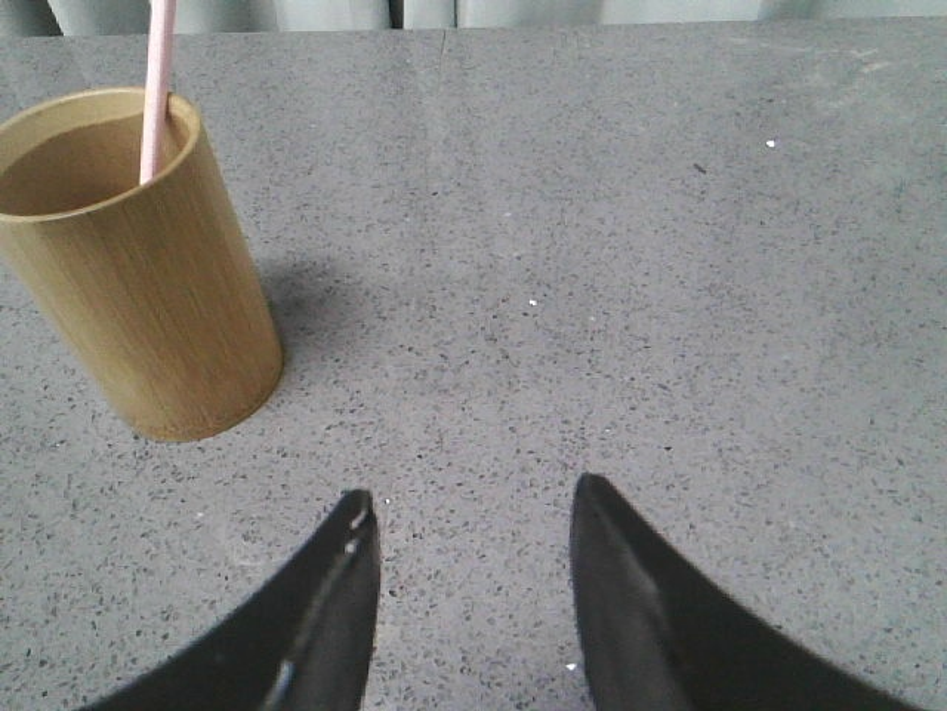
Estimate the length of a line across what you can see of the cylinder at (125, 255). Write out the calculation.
True span ≈ 14.5 cm
Edge pixels: (68, 97), (191, 438)
Apparent span = sqrt((191 - 68)^2 + (438 - 97)^2) = 363 px
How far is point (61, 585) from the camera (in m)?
0.285
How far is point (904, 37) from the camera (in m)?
0.541
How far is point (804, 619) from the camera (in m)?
0.266
